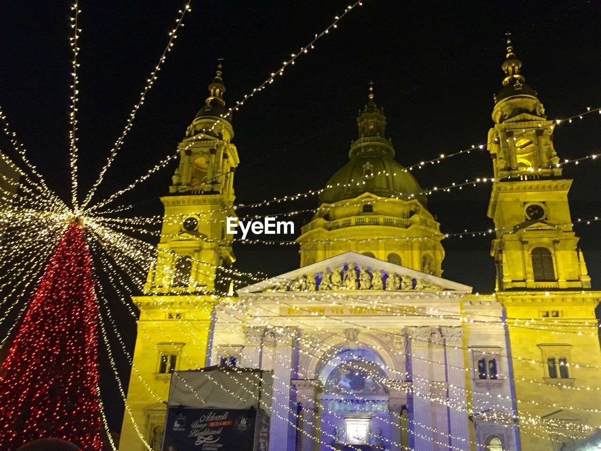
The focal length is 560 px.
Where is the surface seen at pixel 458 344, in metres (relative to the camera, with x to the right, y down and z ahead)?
(7.57, 5.69, 26.89)

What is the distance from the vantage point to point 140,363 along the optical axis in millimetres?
29016

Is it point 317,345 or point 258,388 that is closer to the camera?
point 258,388

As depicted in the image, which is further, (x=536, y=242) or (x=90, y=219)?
(x=536, y=242)

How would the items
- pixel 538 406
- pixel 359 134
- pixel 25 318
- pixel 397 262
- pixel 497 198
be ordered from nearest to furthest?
pixel 25 318 → pixel 538 406 → pixel 497 198 → pixel 397 262 → pixel 359 134

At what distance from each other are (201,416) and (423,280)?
632 inches

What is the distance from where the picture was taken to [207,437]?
1523 cm

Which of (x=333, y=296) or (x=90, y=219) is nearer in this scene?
(x=90, y=219)

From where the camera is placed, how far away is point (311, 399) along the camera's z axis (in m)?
26.7

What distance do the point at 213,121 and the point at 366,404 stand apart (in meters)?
19.3

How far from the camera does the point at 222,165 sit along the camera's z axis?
34.3m

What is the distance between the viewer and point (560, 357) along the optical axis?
26.5 m

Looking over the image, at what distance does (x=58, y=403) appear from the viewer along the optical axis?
13.6 m

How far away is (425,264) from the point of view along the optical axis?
38.6 m

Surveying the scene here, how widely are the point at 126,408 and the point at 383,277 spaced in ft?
47.7

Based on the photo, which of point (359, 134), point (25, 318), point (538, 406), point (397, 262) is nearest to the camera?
point (25, 318)

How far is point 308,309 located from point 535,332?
11120mm

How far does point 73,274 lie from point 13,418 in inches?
146

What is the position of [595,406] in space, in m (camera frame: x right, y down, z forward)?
(13.22, 8.09, 25.22)

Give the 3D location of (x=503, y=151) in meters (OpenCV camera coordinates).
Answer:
(11.48, -4.22, 31.89)

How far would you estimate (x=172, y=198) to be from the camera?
33.2m

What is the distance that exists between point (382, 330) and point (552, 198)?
11.8 m

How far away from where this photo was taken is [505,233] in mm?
29766
